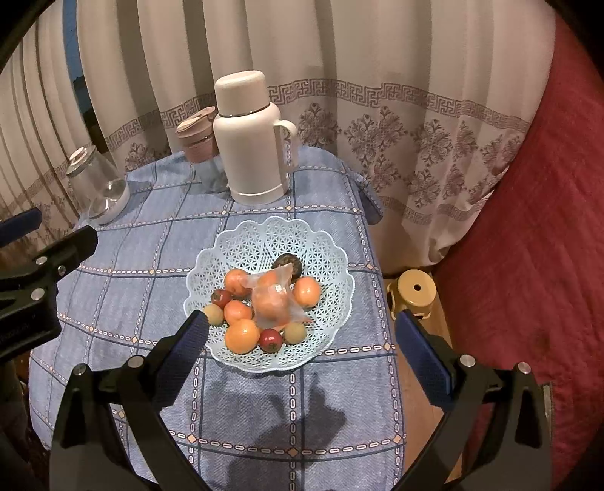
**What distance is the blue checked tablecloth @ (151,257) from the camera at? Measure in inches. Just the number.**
14.7

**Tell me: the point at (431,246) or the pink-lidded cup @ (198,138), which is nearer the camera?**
pink-lidded cup @ (198,138)

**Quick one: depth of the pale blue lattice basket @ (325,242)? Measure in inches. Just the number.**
12.5

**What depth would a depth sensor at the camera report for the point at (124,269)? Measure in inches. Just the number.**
14.3

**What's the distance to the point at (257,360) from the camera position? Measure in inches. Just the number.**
9.6

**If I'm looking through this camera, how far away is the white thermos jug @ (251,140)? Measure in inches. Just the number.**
13.4

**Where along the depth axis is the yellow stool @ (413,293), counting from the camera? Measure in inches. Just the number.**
36.2

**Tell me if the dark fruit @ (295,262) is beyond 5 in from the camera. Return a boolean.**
True

